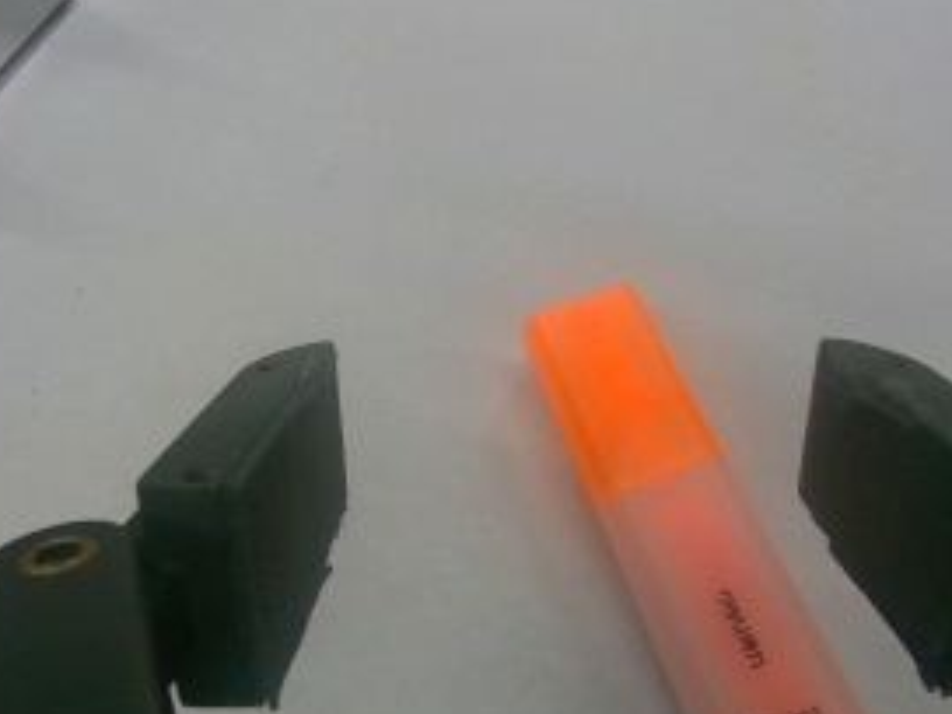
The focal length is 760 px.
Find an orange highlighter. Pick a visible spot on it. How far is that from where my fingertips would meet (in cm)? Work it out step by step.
Where the fingertips would meet: pixel (580, 443), depth ≈ 11.2 cm
Orange highlighter: pixel (691, 544), depth ≈ 12.4 cm
Ahead = object depth − fingertip depth = 12.4 − 11.2 = 1.2 cm
Right of the fingertips ≈ 1.9 cm
Down from the fingertips ≈ 1.7 cm
Straight-line distance = √(ahead² + right² + down²) = √(1.2² + 1.9² + 1.7²) = 2.8 cm
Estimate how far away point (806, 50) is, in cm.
20.0
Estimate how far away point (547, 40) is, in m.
0.21
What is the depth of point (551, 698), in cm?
12.8
